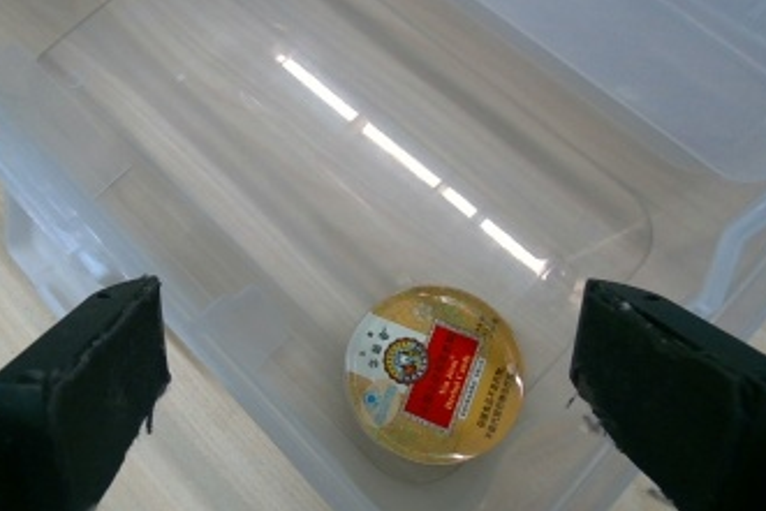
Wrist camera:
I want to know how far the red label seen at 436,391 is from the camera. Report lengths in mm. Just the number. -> 190
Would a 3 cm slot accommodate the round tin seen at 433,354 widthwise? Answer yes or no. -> No.
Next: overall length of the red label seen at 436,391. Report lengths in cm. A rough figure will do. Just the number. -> 3
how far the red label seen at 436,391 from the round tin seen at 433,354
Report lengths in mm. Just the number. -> 14
